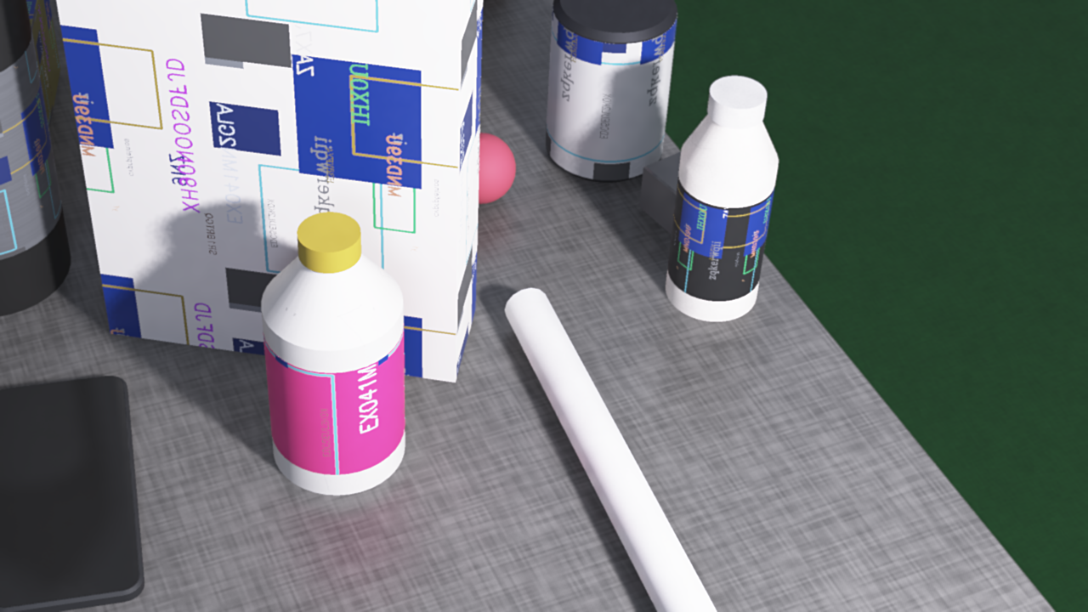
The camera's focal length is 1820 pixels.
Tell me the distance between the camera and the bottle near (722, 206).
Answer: About 980 millimetres.
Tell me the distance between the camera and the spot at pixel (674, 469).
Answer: About 949 millimetres.
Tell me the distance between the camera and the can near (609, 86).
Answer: About 1073 millimetres.
